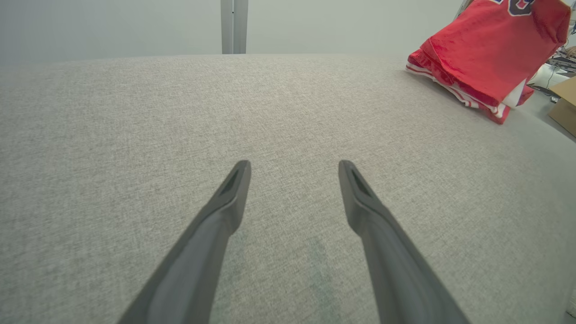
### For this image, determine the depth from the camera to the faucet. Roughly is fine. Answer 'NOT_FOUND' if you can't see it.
NOT_FOUND

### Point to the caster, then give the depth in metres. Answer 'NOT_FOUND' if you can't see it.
NOT_FOUND

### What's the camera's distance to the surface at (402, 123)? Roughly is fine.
0.25 metres.

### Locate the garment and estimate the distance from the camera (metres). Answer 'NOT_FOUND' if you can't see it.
(482, 54), 0.32 metres

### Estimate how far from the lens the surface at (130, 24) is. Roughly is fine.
0.48 metres.

